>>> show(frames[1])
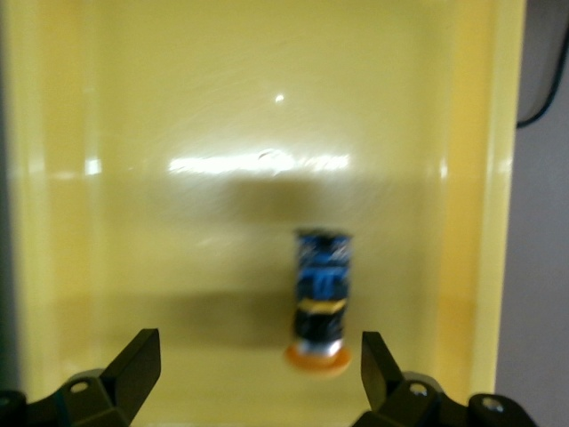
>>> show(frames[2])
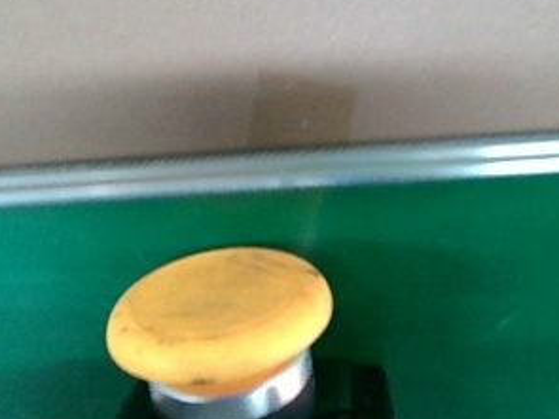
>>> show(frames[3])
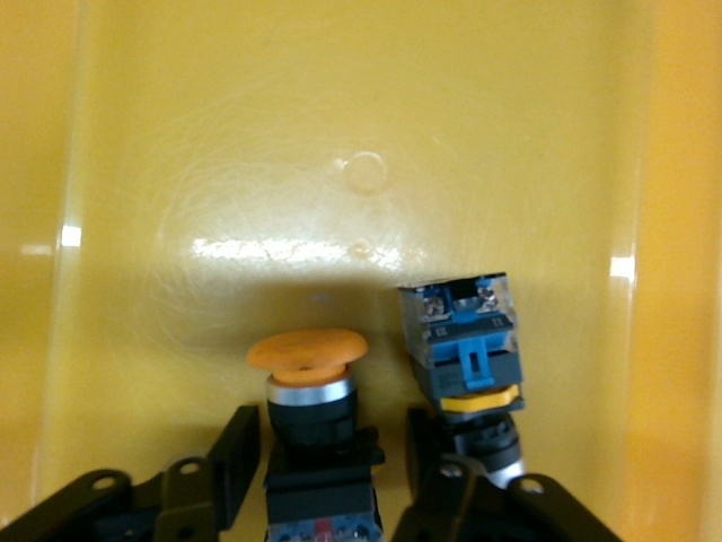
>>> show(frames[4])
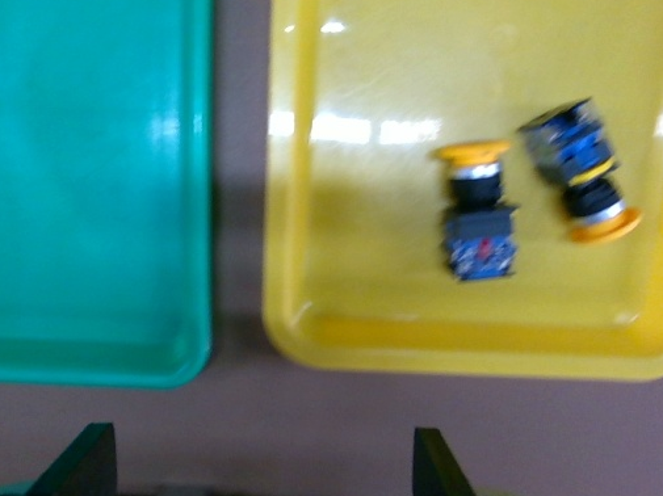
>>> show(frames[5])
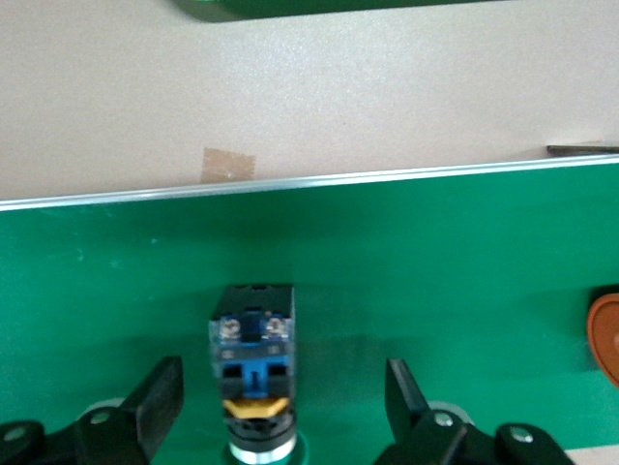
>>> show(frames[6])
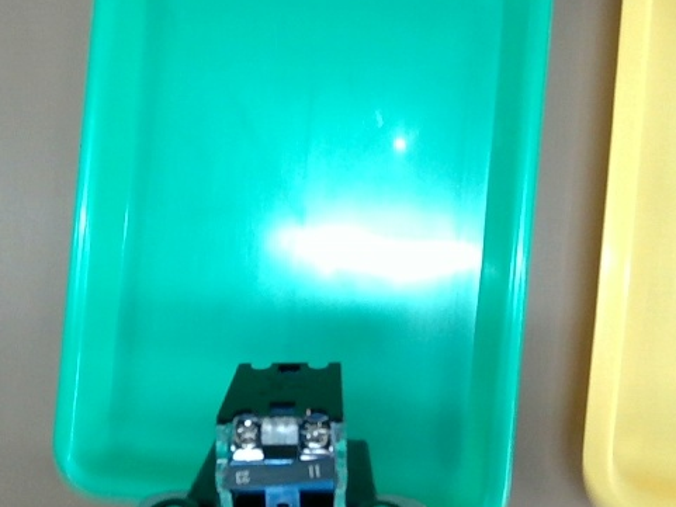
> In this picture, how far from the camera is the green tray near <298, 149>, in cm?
32.0 cm.
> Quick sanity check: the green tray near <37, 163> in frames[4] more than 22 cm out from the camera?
Yep.
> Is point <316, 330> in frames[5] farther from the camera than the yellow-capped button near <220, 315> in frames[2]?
Yep.
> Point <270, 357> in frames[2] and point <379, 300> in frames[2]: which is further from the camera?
Point <379, 300> in frames[2].
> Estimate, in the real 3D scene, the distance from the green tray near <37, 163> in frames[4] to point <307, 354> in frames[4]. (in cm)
20.2 cm.
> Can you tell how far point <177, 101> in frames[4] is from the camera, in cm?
29.8 cm.
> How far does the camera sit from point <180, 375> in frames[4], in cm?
30.5 cm.
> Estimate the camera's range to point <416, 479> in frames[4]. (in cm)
14.2 cm.
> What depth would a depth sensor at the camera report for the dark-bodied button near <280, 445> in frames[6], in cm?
12.1 cm.
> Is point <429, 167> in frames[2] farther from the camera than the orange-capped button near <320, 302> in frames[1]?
Nope.
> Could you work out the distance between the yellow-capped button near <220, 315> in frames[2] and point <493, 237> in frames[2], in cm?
5.7 cm.
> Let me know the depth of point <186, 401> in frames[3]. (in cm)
15.6 cm.
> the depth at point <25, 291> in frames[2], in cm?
16.3 cm.
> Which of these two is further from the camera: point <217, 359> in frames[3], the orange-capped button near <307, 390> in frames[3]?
Point <217, 359> in frames[3].
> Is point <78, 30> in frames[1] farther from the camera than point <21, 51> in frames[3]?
Yep.
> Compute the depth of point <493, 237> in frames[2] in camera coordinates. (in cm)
14.8 cm.
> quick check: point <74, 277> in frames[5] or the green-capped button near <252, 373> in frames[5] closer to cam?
The green-capped button near <252, 373> in frames[5].
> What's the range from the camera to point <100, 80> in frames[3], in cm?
15.5 cm.
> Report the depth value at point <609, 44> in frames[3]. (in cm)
17.2 cm.
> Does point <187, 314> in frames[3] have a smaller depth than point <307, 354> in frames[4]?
Yep.
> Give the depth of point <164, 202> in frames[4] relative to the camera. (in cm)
30.7 cm.
